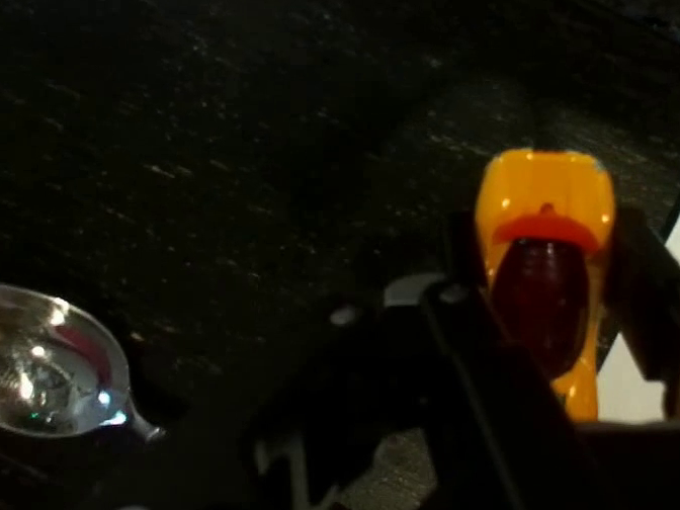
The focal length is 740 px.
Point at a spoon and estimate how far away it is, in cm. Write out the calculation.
Location: (10, 348)
Opposite edges: (12, 430), (49, 295)
Span in the image = √((49 - 12)² + (430 - 295)²) = 140 px
True span ≈ 4.2 cm
Depth = focal length × true span / span in the image = 740 × 4.2 / 140 = 22.2 cm
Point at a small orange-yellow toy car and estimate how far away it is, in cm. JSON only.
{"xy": [545, 203], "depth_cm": 15.7}
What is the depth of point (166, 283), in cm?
23.6
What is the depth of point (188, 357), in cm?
23.5
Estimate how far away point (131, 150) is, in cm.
23.7
